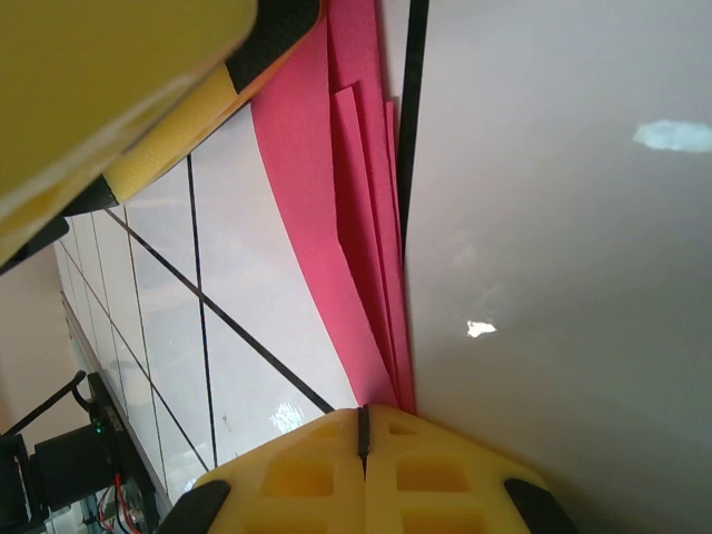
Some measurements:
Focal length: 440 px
How far apart, point to point, are the point at [699, 318] and the point at [105, 412]? (Unit: inches) Digits only.
20.1
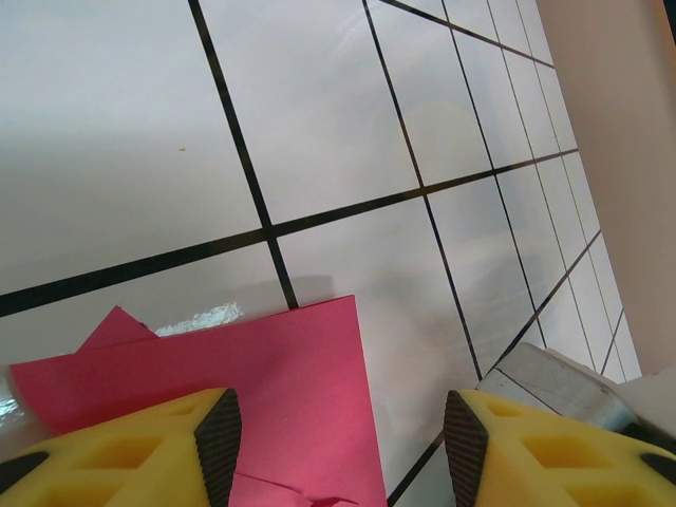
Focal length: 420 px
How far apart, point to point, are the point at [275, 185] and the point at [521, 429]? (Unit: inches) Digits only.
3.8
